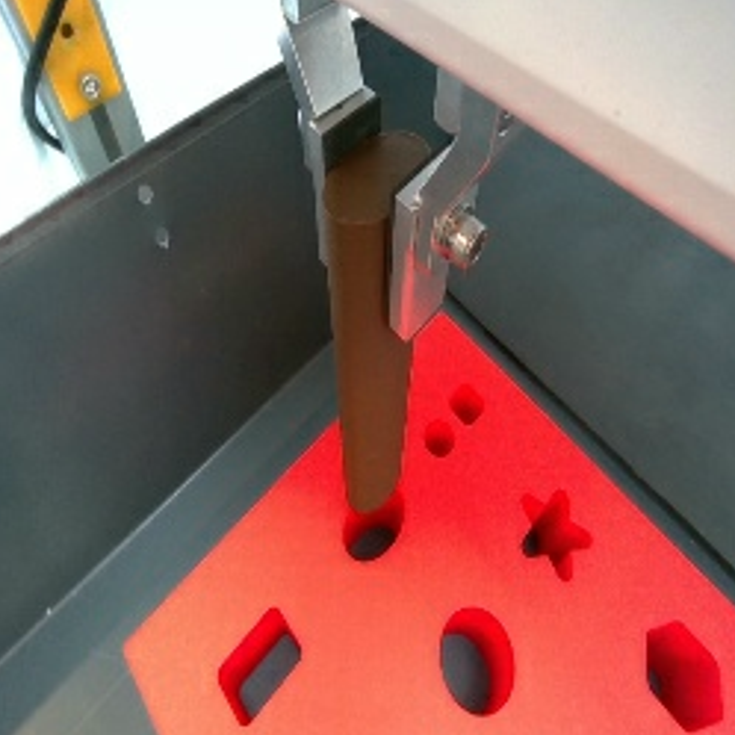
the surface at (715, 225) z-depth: 62 mm.
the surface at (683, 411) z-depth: 291 mm.
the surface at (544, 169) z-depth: 328 mm.
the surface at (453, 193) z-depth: 116 mm.
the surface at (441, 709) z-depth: 207 mm.
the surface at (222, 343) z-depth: 287 mm.
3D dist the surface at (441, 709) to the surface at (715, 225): 195 mm.
